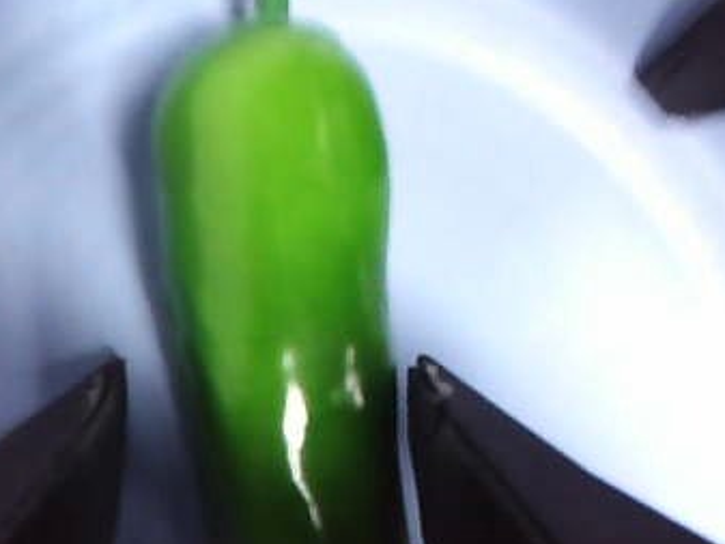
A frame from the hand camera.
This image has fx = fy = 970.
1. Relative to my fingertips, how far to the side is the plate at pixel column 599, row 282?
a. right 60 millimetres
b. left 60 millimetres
a
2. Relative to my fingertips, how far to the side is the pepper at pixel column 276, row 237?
right 1 millimetre
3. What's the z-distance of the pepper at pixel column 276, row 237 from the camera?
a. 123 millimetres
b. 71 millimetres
a
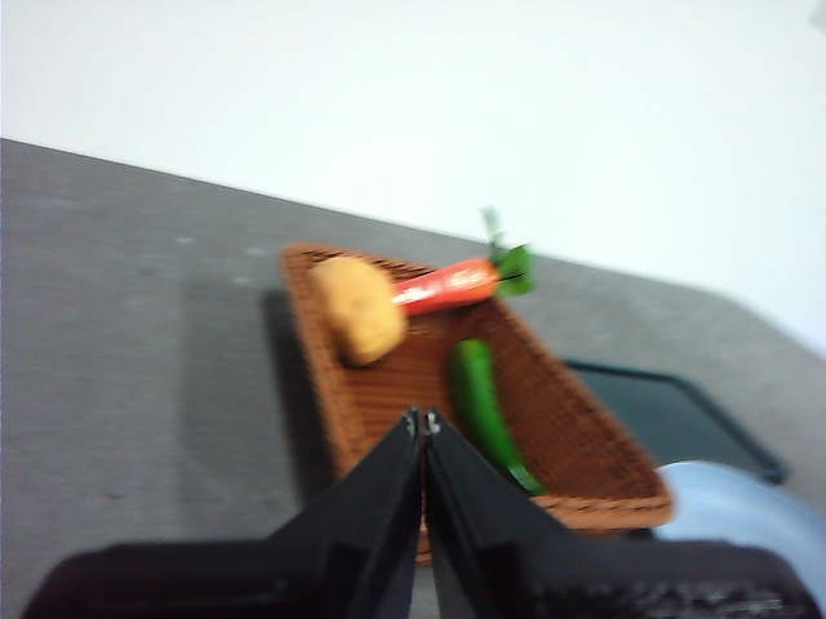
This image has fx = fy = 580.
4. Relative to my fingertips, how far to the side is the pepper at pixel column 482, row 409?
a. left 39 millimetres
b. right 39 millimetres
b
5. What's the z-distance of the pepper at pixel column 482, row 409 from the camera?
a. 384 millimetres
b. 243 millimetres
a
